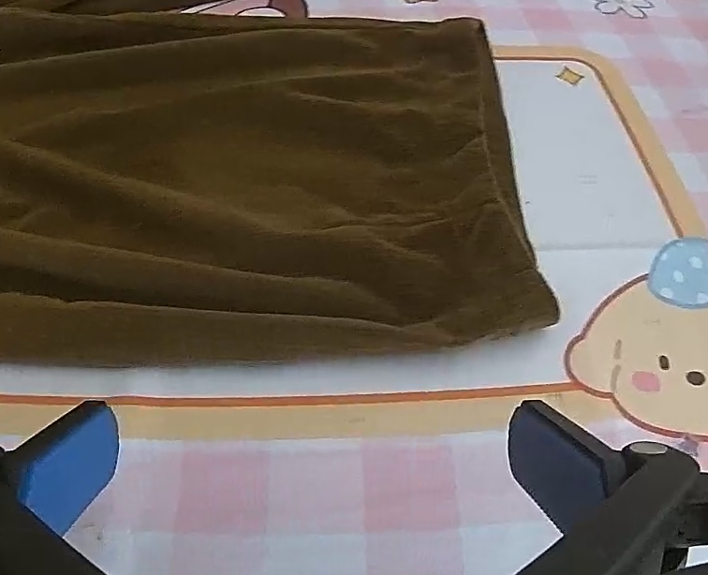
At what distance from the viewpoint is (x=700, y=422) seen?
19.9cm

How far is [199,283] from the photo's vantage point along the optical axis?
0.221 metres

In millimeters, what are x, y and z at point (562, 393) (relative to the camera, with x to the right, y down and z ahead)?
(64, 33, 208)

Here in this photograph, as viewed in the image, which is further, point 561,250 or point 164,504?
point 561,250

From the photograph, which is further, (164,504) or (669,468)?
(164,504)

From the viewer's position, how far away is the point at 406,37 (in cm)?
32.2

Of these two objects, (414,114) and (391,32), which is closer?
(414,114)

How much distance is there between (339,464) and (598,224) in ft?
0.447

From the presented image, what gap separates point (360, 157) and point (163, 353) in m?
0.113

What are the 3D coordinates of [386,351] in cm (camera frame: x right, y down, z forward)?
(1.0, 2.0, 21.8)

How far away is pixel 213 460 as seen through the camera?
0.194m

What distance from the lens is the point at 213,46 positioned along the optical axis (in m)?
0.315

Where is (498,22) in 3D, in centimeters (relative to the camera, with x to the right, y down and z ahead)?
(8.0, -14.3, 35.5)

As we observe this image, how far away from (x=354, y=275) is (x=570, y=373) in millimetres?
77

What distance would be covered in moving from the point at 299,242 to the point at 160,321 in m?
0.053

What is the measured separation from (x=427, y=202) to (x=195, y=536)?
14.4 centimetres

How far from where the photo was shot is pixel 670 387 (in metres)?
0.208

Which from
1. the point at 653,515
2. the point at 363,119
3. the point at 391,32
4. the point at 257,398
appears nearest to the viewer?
the point at 653,515

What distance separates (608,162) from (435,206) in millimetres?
85

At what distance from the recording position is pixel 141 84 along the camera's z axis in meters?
0.307

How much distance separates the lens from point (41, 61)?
30.6cm

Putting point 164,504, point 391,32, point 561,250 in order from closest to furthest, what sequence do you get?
point 164,504 < point 561,250 < point 391,32

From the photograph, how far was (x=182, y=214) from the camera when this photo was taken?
0.791 ft
